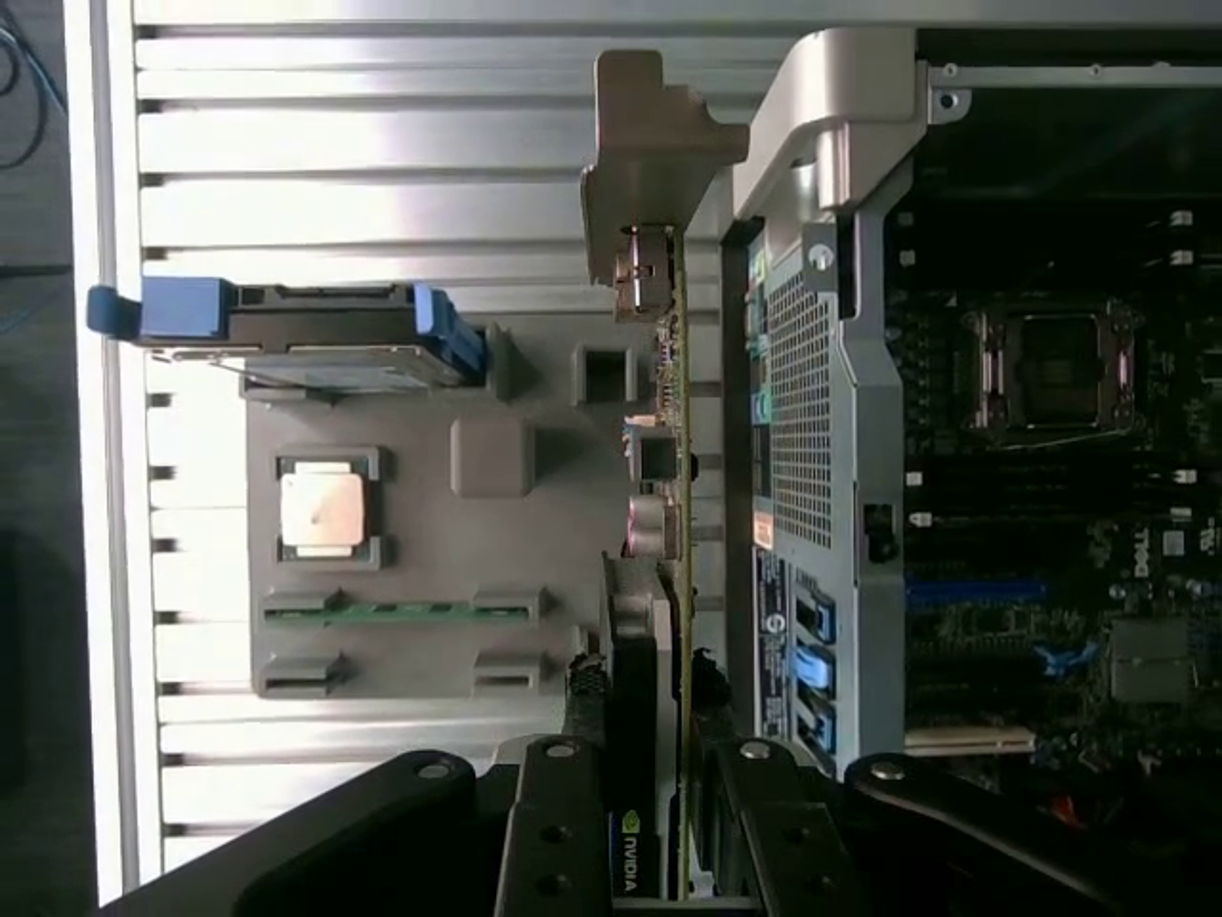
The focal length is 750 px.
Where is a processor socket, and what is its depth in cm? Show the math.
Position in the image: (1054, 362)
Endpoints: (976, 372), (1133, 372)
Size in pixels = 1133 - 976 = 157 px
True size ≈ 8.7 cm
Depth = focal length × true size / size in pixels = 750 × 8.7 / 157 = 41.6 cm
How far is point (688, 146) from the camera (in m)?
0.121
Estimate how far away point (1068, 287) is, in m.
0.401
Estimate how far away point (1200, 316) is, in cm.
40.6
